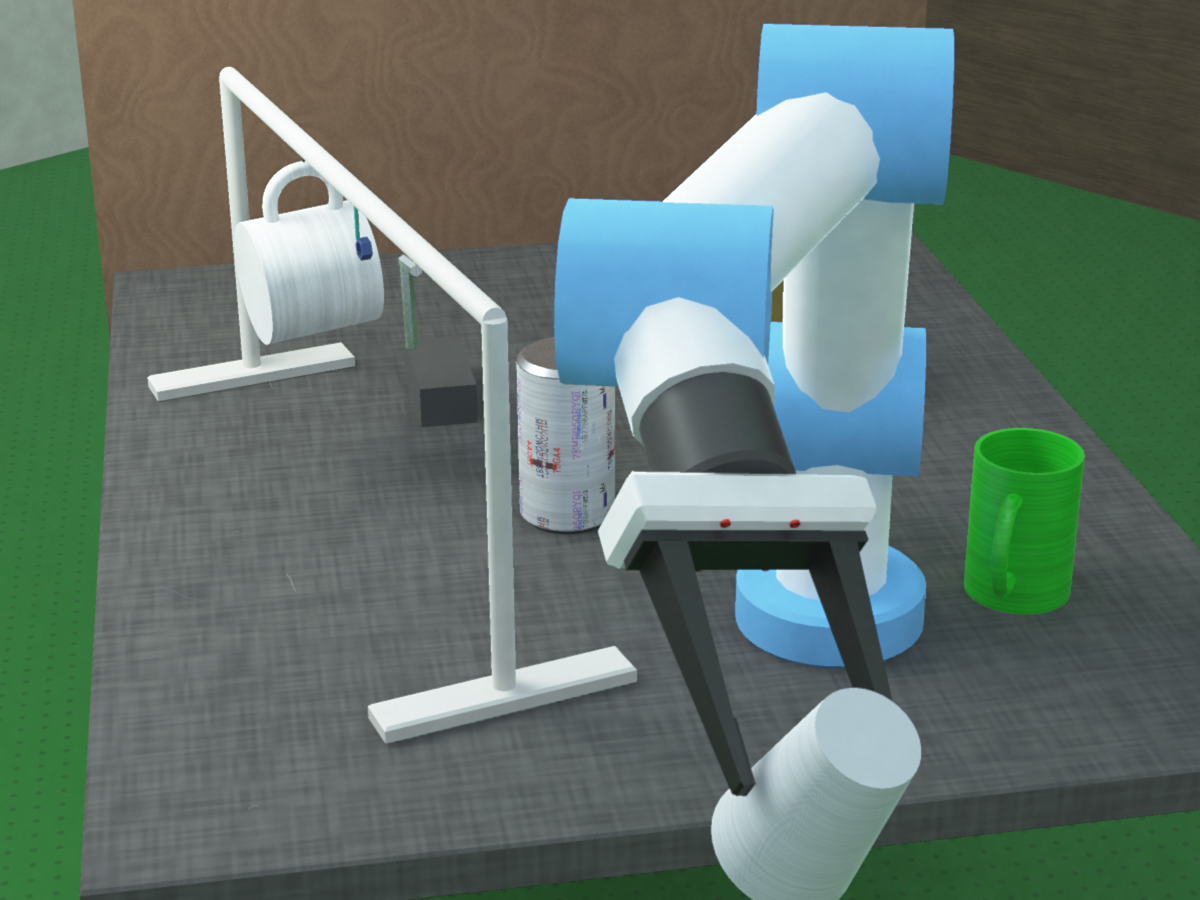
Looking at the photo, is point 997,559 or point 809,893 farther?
point 997,559

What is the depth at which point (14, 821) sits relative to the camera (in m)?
2.27

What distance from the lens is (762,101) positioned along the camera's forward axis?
1096mm

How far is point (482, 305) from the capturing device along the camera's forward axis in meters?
1.19

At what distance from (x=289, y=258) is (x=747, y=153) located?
487mm

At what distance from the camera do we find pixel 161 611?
1391mm

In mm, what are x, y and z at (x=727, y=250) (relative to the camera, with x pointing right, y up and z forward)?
(59, 92, 1001)

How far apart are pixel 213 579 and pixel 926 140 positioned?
0.59 metres

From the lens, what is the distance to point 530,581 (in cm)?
142.5

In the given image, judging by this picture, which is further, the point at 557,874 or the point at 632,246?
the point at 557,874

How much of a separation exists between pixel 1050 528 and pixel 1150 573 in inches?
4.46

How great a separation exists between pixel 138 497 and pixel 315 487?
0.12m

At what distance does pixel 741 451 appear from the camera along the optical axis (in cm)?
95.4

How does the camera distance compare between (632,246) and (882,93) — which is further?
(882,93)

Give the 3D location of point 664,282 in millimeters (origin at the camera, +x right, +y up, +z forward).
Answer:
(30, 77, 1000)

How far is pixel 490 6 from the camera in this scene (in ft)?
6.21

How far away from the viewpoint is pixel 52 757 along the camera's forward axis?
2.38 meters

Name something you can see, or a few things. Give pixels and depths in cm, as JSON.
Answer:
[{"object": "hex key", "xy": [409, 300], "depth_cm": 131.6}, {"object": "mug", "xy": [1023, 520], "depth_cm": 135.5}]
